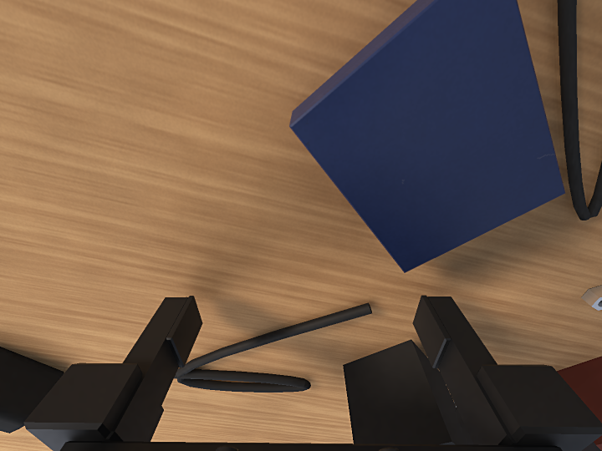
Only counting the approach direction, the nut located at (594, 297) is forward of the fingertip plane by 0.6 centimeters.
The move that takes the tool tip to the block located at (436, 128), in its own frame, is 2.7 centimeters to the right, 7.5 centimeters up and 1.7 centimeters back.
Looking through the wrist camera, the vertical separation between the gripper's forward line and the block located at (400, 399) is 4.4 centimeters down.
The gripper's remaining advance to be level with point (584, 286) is 0.9 centimeters.
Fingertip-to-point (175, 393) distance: 13.0 centimeters.
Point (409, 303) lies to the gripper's right.
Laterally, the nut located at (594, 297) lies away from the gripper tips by 12.4 centimeters to the right.
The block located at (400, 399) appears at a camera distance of 11.5 centimeters.
